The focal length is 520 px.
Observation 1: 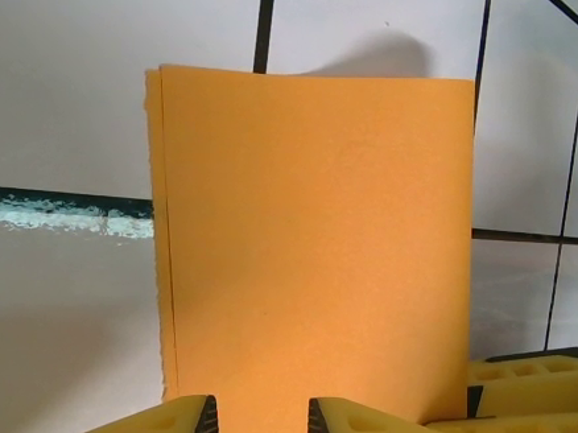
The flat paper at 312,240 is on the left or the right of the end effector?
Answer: Right
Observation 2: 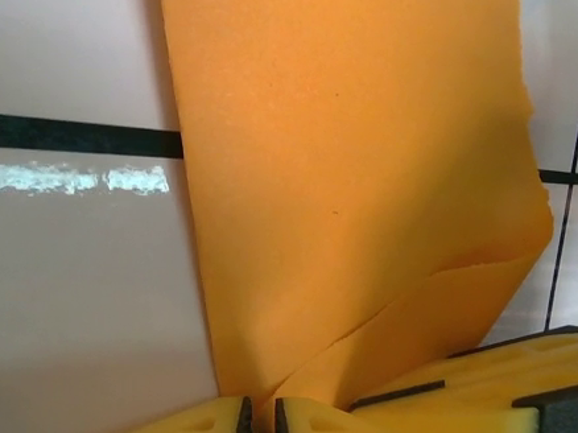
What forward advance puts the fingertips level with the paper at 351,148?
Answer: Approx. 2.8 centimetres
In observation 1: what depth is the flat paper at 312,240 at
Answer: Approx. 12.9 centimetres
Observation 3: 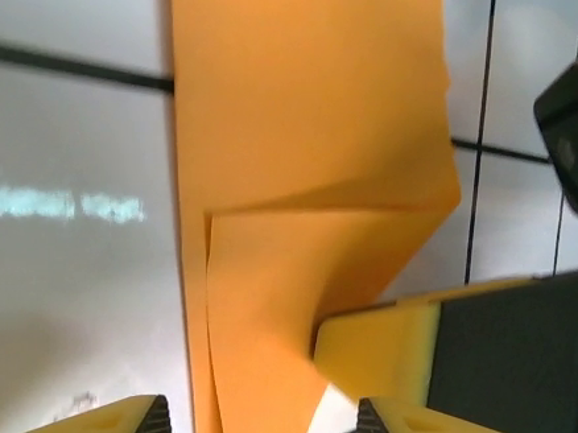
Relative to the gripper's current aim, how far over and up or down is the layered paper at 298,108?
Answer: 0.9 centimetres right, 4.0 centimetres up
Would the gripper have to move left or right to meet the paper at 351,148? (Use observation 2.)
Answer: Right
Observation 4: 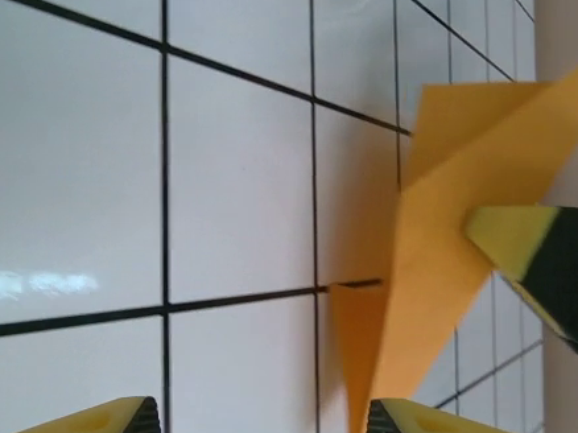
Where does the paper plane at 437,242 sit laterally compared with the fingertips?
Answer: 8.4 centimetres right
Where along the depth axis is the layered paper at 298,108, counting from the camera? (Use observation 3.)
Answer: Approx. 13.8 centimetres
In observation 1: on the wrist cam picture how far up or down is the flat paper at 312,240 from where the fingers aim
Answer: 1.2 centimetres up
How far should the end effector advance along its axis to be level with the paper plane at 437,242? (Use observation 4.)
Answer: Approx. 15.2 centimetres
